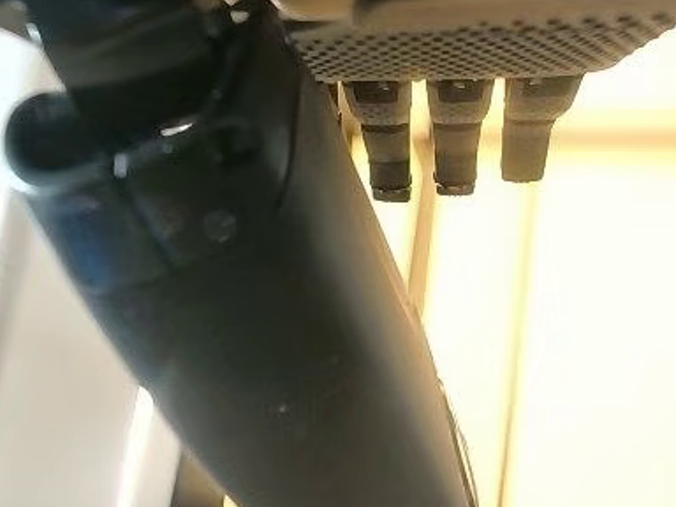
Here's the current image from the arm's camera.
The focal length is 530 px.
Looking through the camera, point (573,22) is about 0.060 m away.
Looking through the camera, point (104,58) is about 0.053 m away.
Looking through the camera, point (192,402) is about 0.068 m away.
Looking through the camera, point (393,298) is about 0.075 m away.
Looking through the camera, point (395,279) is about 0.078 m away.
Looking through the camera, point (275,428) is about 0.072 m away.
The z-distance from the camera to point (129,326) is 0.062 m.
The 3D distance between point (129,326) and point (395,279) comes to 0.035 m.
